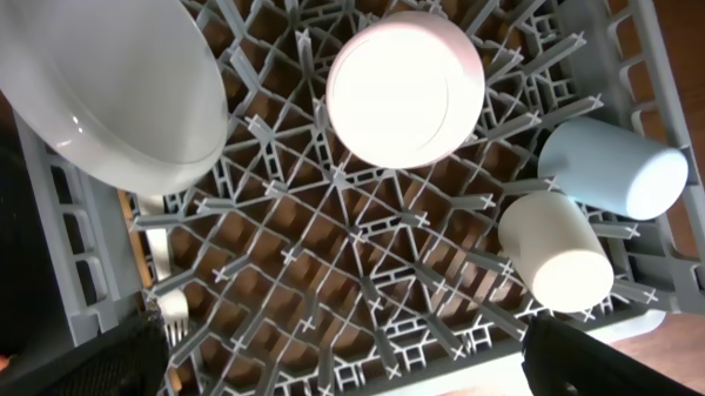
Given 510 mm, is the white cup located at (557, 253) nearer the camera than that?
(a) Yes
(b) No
(a) Yes
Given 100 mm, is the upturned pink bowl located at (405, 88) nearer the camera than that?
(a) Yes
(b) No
(b) No
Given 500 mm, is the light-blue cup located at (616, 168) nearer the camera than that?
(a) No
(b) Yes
(b) Yes
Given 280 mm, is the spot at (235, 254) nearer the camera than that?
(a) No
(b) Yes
(a) No
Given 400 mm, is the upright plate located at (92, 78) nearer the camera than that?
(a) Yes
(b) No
(a) Yes
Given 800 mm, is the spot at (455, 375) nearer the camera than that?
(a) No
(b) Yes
(b) Yes
